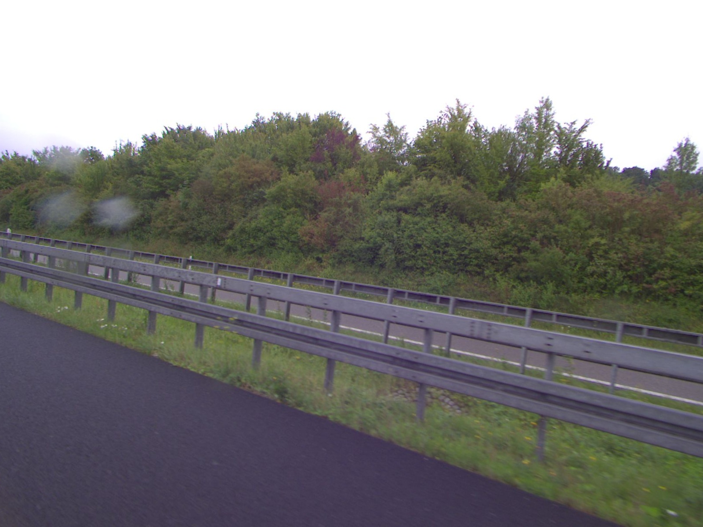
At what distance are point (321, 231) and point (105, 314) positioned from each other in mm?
18538

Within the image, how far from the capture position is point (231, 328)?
5911 millimetres

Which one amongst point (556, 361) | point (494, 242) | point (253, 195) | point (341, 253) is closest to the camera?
point (556, 361)

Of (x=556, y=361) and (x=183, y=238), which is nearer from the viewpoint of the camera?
(x=556, y=361)

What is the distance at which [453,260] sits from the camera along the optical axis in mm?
22553

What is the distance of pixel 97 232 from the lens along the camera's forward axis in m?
44.1

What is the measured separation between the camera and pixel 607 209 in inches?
739

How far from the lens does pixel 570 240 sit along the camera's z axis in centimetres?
1912

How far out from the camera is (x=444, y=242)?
22.8 metres

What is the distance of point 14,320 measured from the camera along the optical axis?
7.57 meters

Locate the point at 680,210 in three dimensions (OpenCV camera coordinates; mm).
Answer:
(15857, -2483, 20076)

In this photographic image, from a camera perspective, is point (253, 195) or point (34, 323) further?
point (253, 195)

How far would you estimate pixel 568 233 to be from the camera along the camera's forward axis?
19.8m

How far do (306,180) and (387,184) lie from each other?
18.9 ft

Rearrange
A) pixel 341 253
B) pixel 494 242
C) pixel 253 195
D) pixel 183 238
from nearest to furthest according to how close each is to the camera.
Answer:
pixel 494 242, pixel 341 253, pixel 253 195, pixel 183 238

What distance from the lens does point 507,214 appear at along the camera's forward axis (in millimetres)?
22197

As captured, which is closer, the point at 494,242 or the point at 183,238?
the point at 494,242

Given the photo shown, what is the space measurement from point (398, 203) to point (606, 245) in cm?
1090

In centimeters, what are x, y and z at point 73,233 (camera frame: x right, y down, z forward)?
(-2785, -288, 4536)

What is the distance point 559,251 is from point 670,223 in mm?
4858

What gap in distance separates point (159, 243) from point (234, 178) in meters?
9.21

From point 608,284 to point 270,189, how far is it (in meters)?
21.2

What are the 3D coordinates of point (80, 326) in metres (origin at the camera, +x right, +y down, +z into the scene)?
(-4.59, 1.03, 7.61)
